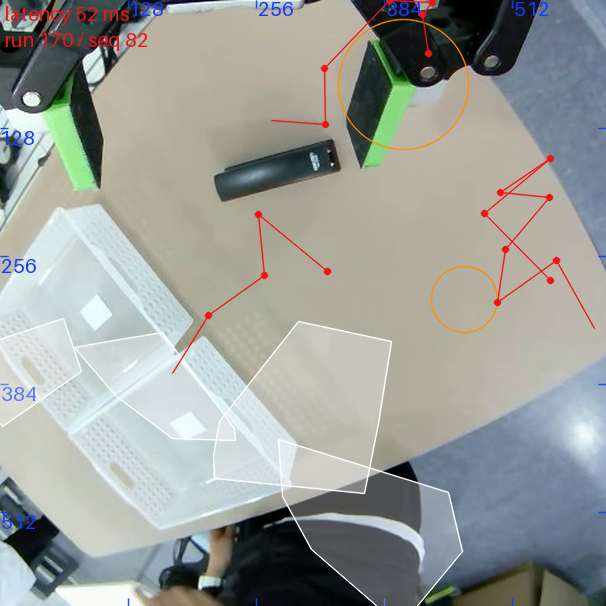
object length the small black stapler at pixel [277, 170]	11.9 centimetres
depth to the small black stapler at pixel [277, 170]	41.6 centimetres
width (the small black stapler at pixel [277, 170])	3.1 centimetres
